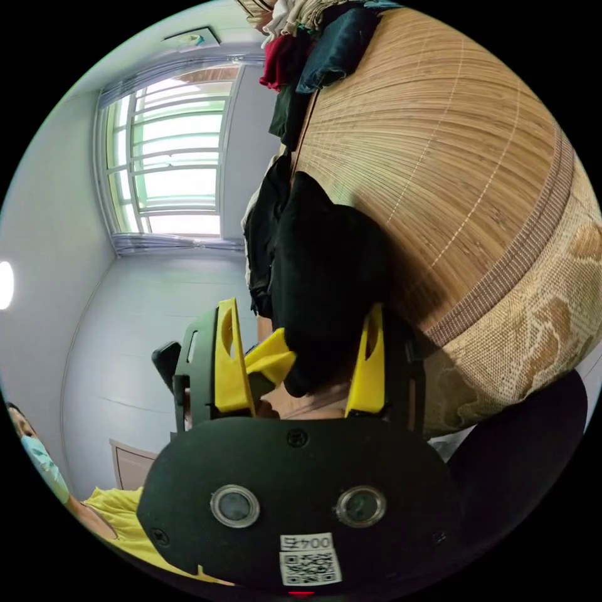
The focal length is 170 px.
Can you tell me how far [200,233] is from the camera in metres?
2.59

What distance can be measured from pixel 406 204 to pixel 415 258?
0.184ft

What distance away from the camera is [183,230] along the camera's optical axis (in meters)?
2.42

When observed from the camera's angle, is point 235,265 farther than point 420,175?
Yes

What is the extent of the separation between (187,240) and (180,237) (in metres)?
0.15

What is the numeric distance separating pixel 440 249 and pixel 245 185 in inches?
100.21

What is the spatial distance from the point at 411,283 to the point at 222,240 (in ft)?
9.75

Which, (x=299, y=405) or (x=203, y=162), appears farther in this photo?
(x=203, y=162)

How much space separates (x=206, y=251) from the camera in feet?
8.54

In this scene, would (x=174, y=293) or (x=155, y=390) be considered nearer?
(x=155, y=390)

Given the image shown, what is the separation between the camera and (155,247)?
7.339 feet

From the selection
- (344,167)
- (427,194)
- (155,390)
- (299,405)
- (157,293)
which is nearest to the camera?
(427,194)

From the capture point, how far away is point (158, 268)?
2216mm

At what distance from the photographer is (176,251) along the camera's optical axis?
7.993 ft

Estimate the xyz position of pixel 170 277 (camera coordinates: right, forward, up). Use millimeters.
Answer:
(-2026, 2215, 429)

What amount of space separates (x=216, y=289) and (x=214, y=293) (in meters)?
0.08

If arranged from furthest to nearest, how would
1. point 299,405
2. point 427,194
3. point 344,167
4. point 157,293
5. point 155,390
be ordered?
point 157,293
point 155,390
point 299,405
point 344,167
point 427,194

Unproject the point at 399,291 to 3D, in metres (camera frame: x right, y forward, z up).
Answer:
(0.092, 0.151, 0.013)

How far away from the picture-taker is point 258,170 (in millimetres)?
1798

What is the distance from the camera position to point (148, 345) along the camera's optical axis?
1.60 metres

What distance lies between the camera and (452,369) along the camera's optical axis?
94mm

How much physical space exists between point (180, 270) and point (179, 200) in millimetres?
1107

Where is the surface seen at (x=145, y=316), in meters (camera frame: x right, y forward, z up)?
(-2.083, 1.771, -0.144)
